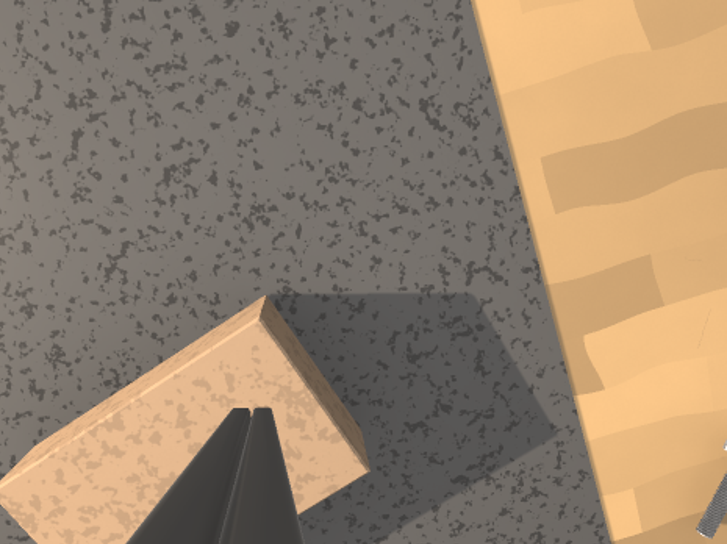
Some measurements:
Report the horizontal and vertical correction that brings the gripper in line with the spot at pixel 418,438. That's 5.2 centimeters right and 4.0 centimeters down.
Q: how far are the fingertips from the bolt at 715,510? Close to 18.9 centimeters.
Quick one: lateral offset from the jaws to the box at 168,429? From here, 3.1 centimeters left.
Still short of the box at 168,429 after the jaws advance 9 centimeters straight ahead? Write 1 for yes and 0 for no. 0
How far to the left or right of where the gripper is pointing is the spot at pixel 724,66? Maybe 14.7 centimeters right.
Where do I need to move, side to side and up and down, to be pointing at the spot at pixel 499,189? Slide 7.6 centimeters right and 5.0 centimeters up.
how far forward must the claw go to be level with the spot at pixel 499,189 Looks like 7.2 centimeters.
